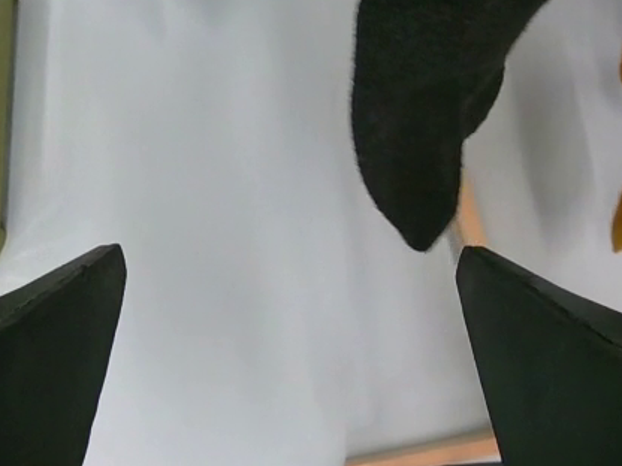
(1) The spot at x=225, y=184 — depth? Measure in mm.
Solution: About 384 millimetres from the camera.
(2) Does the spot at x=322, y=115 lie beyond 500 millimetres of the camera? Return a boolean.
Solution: False
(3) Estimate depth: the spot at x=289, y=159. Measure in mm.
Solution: Depth: 381 millimetres.
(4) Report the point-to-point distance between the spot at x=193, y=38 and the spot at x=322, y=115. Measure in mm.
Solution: Just about 107 millimetres.
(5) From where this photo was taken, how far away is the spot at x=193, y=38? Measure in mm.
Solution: Around 395 millimetres.
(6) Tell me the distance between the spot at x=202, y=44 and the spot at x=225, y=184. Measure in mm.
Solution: Roughly 101 millimetres.
